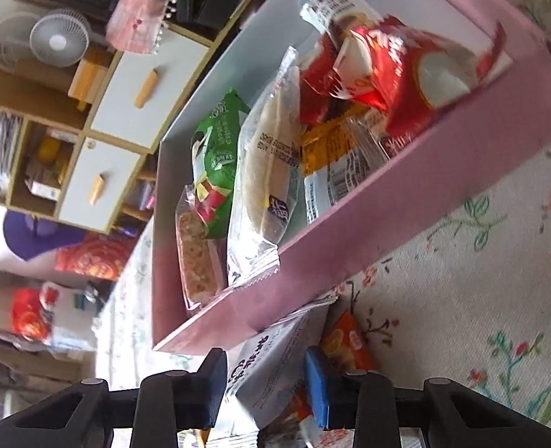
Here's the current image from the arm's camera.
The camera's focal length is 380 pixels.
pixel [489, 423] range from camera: 0.064 metres
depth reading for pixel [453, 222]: 0.139 metres
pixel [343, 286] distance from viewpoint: 0.174 metres
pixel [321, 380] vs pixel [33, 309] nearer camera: pixel [321, 380]
